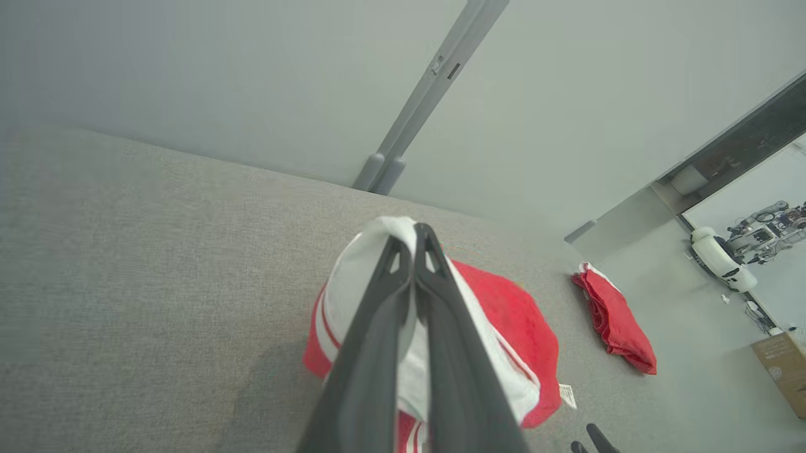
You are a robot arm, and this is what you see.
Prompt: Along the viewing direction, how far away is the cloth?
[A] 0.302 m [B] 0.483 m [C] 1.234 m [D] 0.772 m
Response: [B] 0.483 m

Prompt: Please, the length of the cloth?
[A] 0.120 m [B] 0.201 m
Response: [B] 0.201 m

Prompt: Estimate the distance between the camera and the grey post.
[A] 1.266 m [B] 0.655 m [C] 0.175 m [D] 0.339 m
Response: [B] 0.655 m

